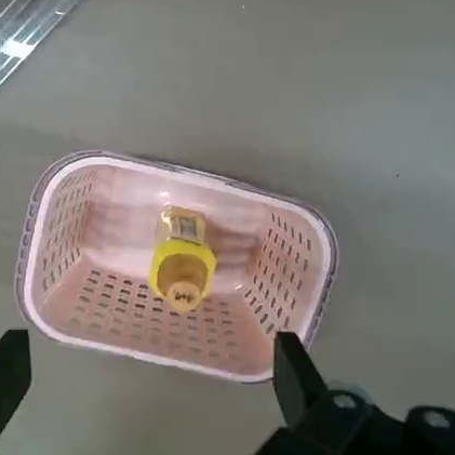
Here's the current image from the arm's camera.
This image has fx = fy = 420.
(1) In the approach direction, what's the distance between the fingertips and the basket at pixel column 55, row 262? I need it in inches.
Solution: 11.7
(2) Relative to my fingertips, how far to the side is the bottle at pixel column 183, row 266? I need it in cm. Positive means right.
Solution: +1.0
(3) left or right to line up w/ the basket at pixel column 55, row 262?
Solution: left
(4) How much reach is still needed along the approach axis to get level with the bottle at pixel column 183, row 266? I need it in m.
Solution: 0.226
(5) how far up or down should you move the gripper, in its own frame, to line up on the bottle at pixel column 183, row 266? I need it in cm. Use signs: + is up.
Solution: -3.7
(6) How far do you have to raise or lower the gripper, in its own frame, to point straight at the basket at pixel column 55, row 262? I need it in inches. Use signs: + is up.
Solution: -2.1
